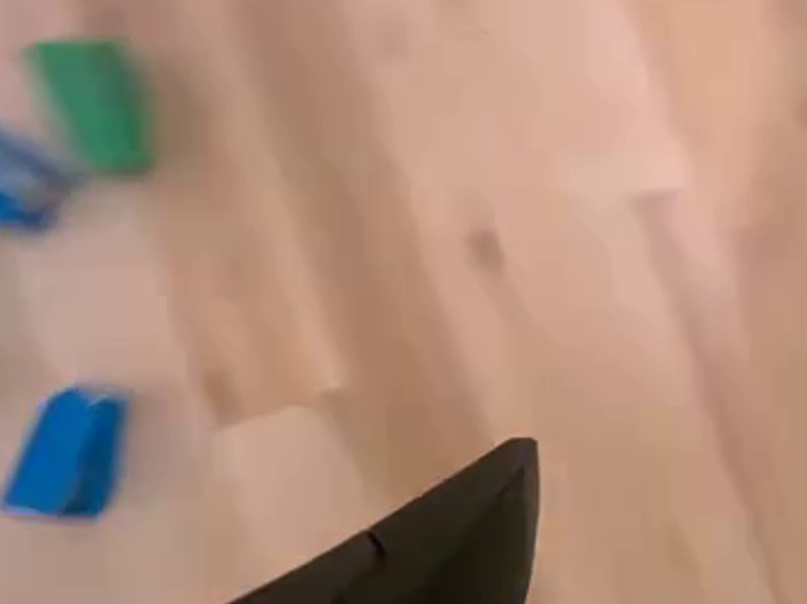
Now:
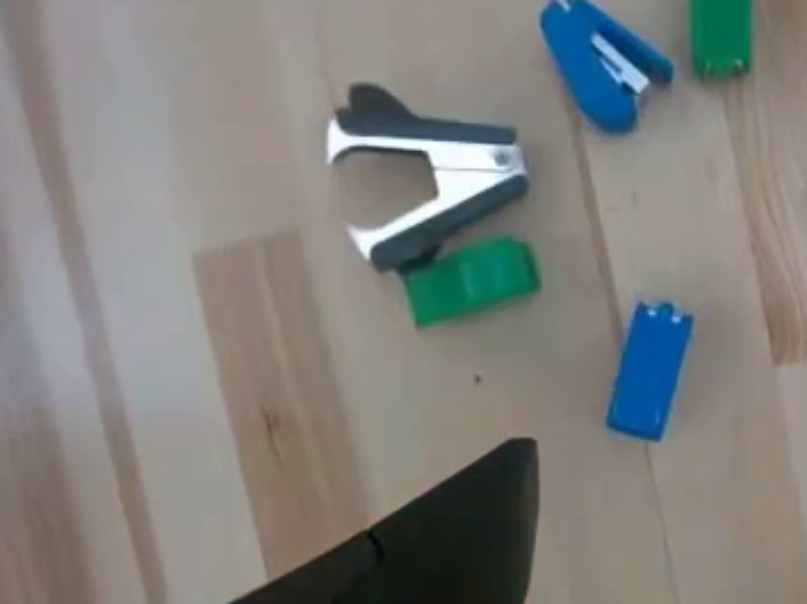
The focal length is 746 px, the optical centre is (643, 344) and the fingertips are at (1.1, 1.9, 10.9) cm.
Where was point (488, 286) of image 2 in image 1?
out of view
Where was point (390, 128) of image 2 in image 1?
out of view
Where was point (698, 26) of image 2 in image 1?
[70, 127]
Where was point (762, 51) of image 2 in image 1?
[171, 142]
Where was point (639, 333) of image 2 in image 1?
[47, 419]
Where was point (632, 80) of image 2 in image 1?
[13, 183]
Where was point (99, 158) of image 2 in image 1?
out of view
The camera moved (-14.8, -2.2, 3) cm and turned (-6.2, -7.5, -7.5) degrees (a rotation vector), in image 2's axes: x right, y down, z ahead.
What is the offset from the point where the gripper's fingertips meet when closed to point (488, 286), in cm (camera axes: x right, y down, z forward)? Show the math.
Same point in image 1: out of view, so can't triangulate
Depth ≈ 21.2 cm
Right of the camera = (x - centre x) * depth / focal length = (488 - 643) * 21.2 / 746 = -4.4 cm
Down from the camera = (y - centre y) * depth / focal length = (286 - 344) * 21.2 / 746 = -1.6 cm
Offset = (right, down, depth) - fingertips = (-4.4, -1.6, 21.2) - (1.1, 1.9, 10.9) = (-5.5, -3.5, 10.3) cm
If I closed now, would that point be between the fingertips? no
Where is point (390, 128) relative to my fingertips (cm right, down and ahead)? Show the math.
Same point in image 1: out of view, so can't triangulate
Depth ≈ 20.9 cm
Right of the camera = (x - centre x) * depth / focal length = (390 - 643) * 20.9 / 746 = -7.1 cm
Down from the camera = (y - centre y) * depth / focal length = (128 - 344) * 20.9 / 746 = -6.1 cm
Offset = (right, down, depth) - fingertips = (-7.1, -6.1, 20.9) - (1.1, 1.9, 10.9) = (-8.2, -8.0, 10.0) cm
If I closed now, would that point be between the fingertips? no
